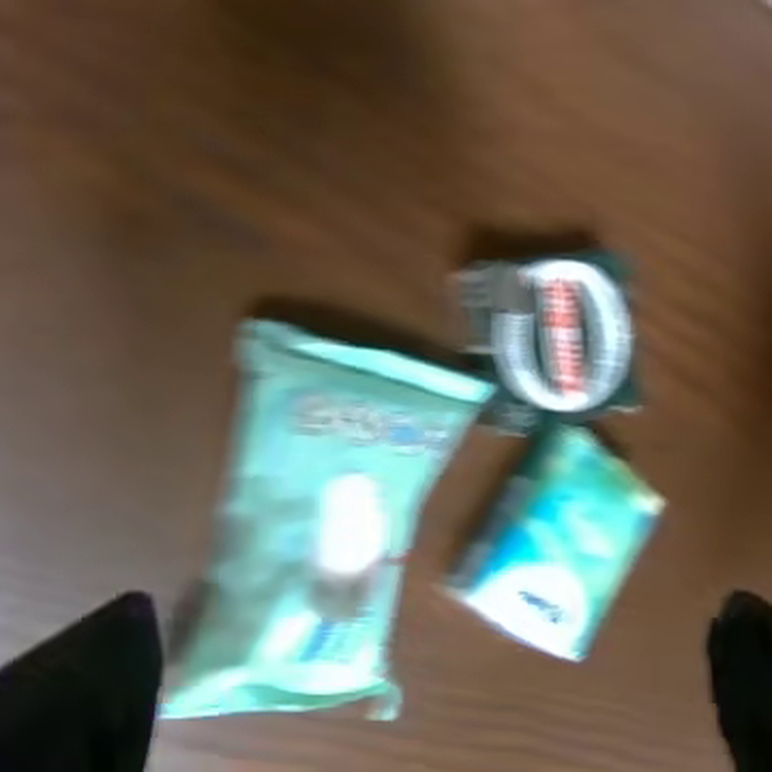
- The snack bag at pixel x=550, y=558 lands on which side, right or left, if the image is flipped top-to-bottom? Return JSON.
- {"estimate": "right"}
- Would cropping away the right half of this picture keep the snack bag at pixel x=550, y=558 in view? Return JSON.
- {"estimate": "no"}
